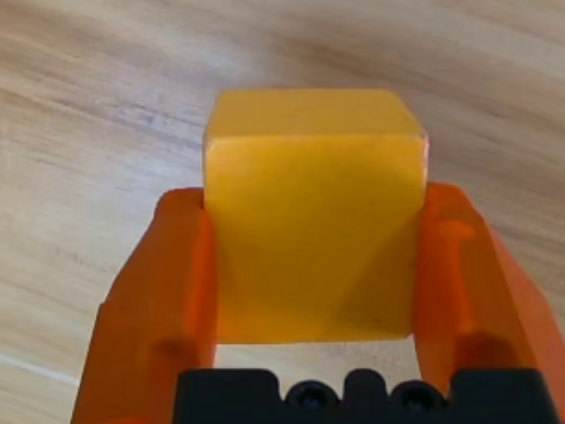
how far away is the yellow cube located at (312, 213) from the camera in this shot
I need it in centimetres. Number only.
Answer:
13.3
What's the distance between the point at (365, 32) and the point at (117, 43) (centimetres)? Number only.
Answer:
8.0
What's the z-distance of the point at (321, 337) from the camera (centimetres)? Number only.
Answer:
14.2
Can you tell if the point at (271, 54) is more than 30 centimetres away from the camera? (Y/N)
Answer:
N.
Depth to the point at (380, 258), please. I need it in centimetres. Number only.
Answer:
13.6
Compute the norm of the vector from the point at (275, 354) to the point at (380, 258). I need it in centimetres. Number only.
Answer:
12.5
From the viewpoint of this shot, is the point at (275, 354) under 20 centimetres away? (Y/N)
Answer:
N.
What's the distance between the yellow cube located at (312, 213) and the point at (271, 54) (centimetres)? Number only.
Answer:
11.3
